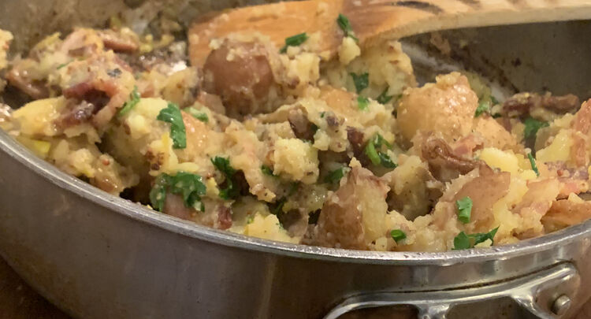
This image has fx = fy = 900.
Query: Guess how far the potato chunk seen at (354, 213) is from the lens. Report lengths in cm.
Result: 37.7
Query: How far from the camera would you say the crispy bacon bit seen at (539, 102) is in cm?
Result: 50.8
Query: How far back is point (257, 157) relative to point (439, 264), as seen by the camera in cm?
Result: 10.6
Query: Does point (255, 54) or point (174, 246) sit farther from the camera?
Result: point (255, 54)
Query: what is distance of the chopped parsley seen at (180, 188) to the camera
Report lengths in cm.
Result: 41.4
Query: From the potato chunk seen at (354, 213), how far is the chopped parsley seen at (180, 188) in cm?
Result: 8.7
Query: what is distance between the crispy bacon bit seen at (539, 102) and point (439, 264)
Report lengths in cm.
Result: 21.2
